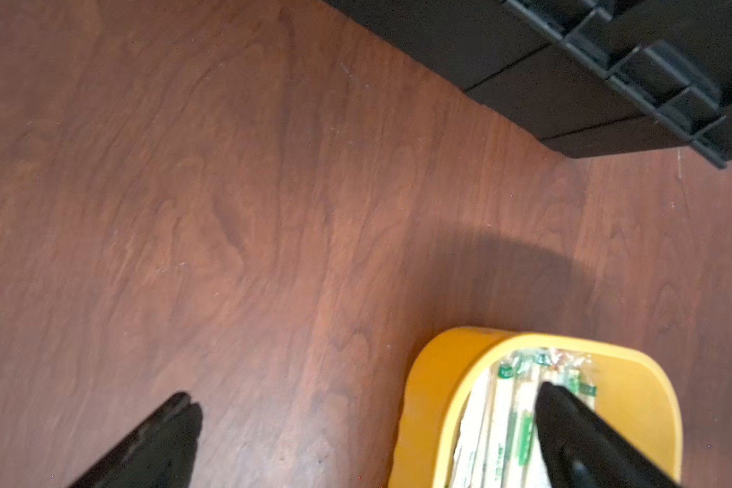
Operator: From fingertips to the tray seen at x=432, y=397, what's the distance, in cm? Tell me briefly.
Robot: The distance from the fingertips to the tray seen at x=432, y=397 is 11 cm.
